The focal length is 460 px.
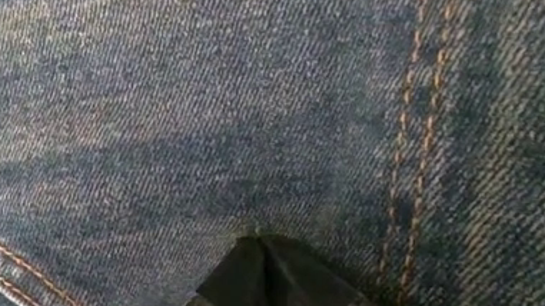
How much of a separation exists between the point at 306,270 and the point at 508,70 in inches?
1.95

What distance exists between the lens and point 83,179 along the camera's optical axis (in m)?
0.113

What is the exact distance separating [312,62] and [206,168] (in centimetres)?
3.3

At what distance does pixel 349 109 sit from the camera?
98 millimetres

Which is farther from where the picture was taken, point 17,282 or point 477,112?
point 17,282

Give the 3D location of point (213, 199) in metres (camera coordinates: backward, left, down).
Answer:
(-0.107, 0.014, 0.011)

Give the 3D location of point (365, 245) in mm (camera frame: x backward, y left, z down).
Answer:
(-100, -19, 20)

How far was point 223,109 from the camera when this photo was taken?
0.103 m

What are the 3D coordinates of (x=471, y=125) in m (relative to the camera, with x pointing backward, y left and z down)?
(-0.088, -0.036, -0.005)

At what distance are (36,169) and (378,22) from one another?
3.56 inches

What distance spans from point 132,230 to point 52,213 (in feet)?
0.079

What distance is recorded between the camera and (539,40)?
0.084 metres

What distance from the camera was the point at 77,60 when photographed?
108 millimetres

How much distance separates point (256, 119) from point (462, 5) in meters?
0.044

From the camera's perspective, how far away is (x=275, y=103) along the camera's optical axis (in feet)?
0.330

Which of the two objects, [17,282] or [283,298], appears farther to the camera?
[17,282]

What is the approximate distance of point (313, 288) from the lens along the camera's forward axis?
7.8 centimetres

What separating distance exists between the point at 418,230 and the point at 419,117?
0.073 feet

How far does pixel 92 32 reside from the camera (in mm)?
107

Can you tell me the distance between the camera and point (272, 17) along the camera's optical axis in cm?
9.8
